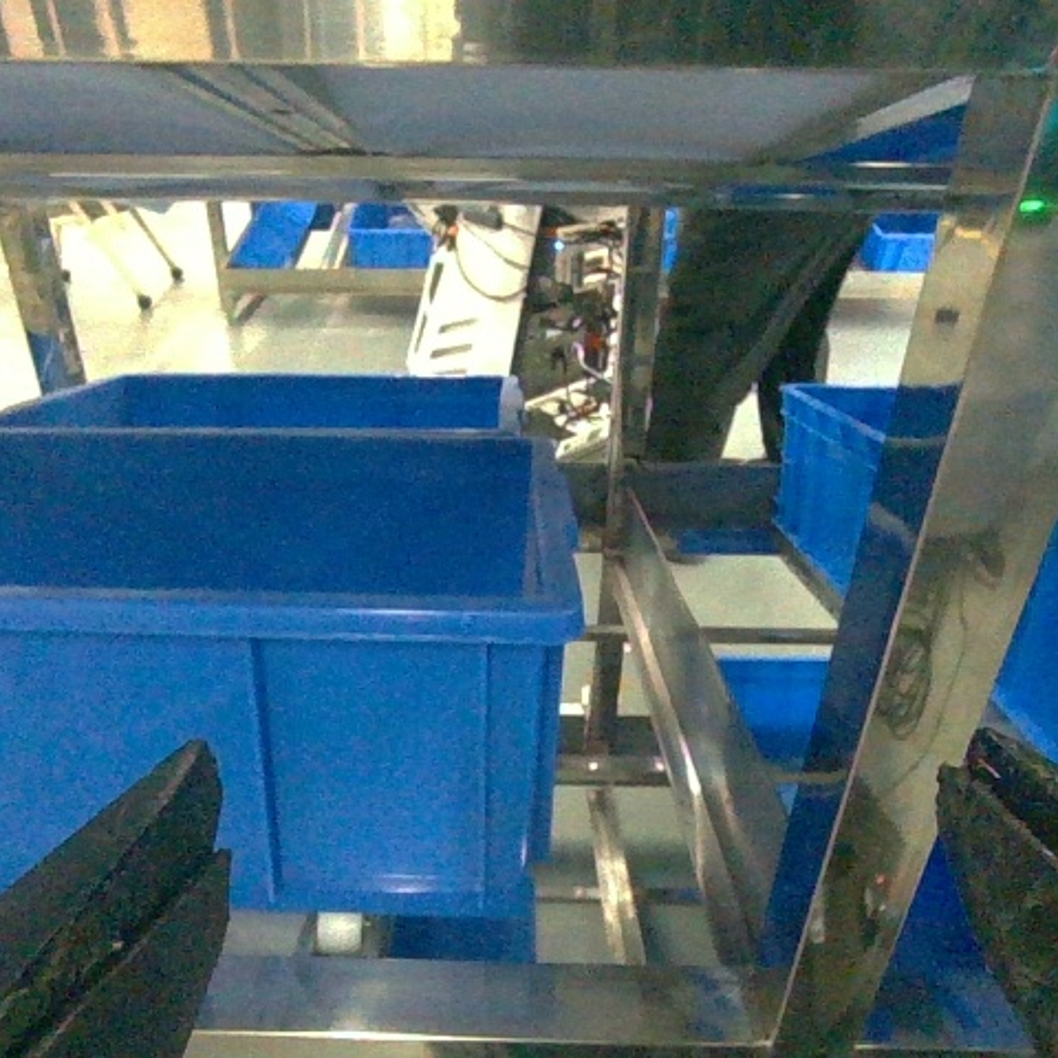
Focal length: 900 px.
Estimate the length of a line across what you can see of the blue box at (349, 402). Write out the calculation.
Physical span ≈ 47.9 cm
Endpoints: (32, 401), (521, 403)
Apparent span = √((521 − 32)² + (403 − 401)²) = 489 px
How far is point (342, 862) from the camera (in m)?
0.424
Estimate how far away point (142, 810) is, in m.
0.085
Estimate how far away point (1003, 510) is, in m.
0.250
